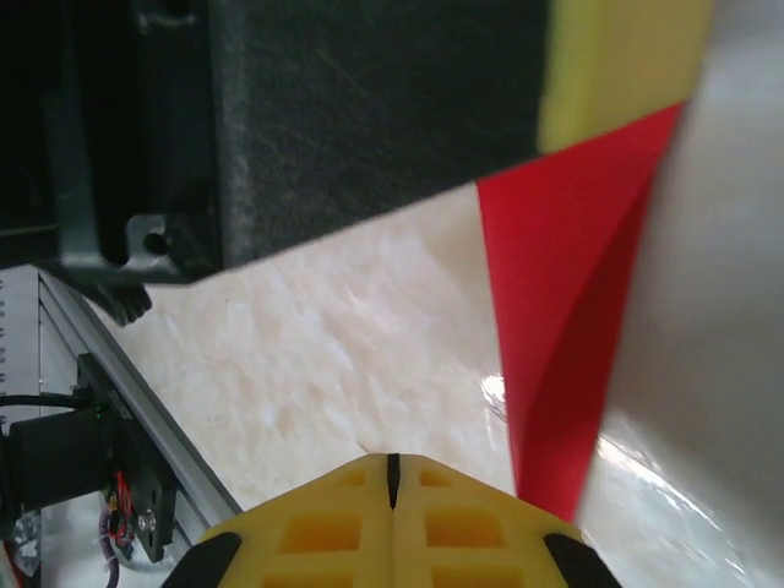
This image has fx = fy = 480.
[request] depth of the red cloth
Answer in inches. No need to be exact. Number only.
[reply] 5
